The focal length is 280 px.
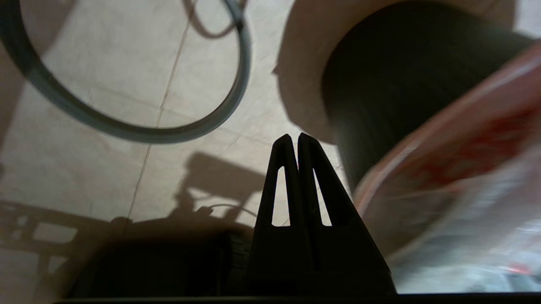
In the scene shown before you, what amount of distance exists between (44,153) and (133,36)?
10.23 inches

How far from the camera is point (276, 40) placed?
349 millimetres

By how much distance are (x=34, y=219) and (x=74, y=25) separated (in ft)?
1.418

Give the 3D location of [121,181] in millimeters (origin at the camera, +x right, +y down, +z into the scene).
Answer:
(-270, 49, 494)

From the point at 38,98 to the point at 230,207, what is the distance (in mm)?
361

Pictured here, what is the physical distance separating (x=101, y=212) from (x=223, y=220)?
0.244 metres

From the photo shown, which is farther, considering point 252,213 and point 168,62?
point 252,213

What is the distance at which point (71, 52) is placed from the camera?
1.082 ft

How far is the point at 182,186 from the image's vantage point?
1.700 feet

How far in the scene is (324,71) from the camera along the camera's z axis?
38.3 centimetres

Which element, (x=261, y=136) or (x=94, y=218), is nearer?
(x=261, y=136)

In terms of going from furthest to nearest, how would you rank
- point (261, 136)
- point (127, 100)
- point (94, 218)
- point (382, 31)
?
point (94, 218) → point (261, 136) → point (127, 100) → point (382, 31)

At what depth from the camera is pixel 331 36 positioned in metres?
0.352

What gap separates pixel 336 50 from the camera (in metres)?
0.361

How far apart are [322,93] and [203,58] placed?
0.174 meters

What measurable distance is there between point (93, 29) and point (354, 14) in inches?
12.24

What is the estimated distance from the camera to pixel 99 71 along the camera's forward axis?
1.146 ft

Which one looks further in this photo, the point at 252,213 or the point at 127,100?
the point at 252,213

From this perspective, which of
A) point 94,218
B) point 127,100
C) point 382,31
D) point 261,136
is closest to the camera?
point 382,31

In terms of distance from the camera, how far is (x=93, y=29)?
1.033 ft

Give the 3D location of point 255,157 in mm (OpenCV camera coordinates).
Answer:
(-26, 6, 488)

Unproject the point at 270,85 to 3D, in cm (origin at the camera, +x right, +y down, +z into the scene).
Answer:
(0.0, -9.8, 39.3)

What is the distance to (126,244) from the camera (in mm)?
621
